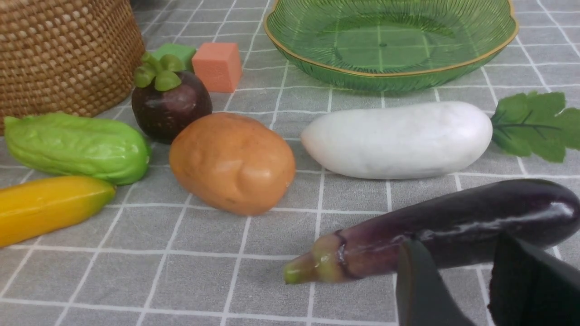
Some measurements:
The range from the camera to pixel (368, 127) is 10.8in.
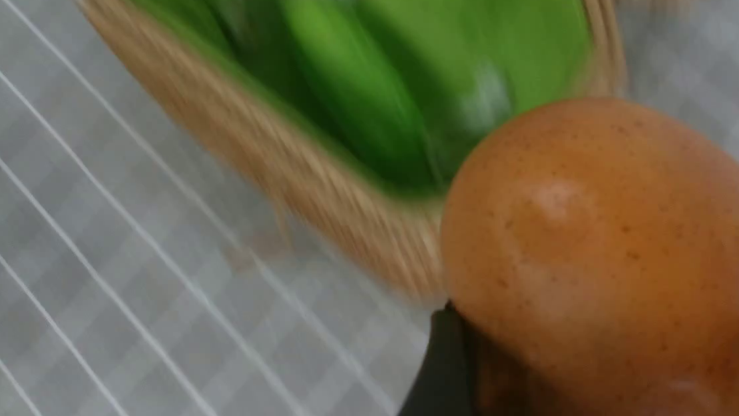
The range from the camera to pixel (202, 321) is 16.2in.
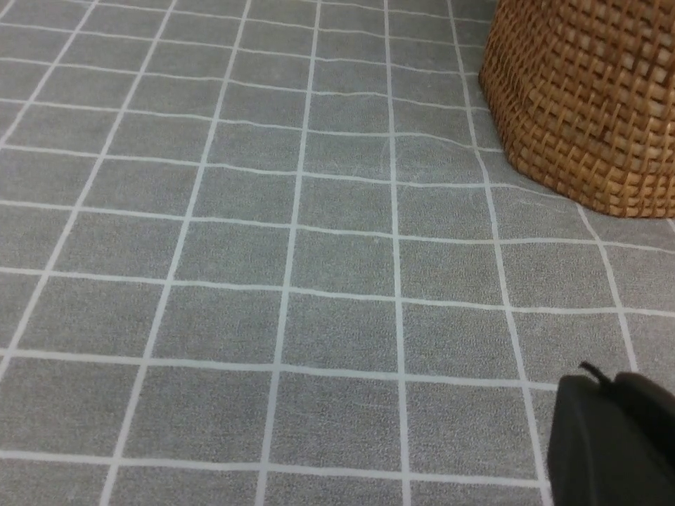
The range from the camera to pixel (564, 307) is 10.6in.
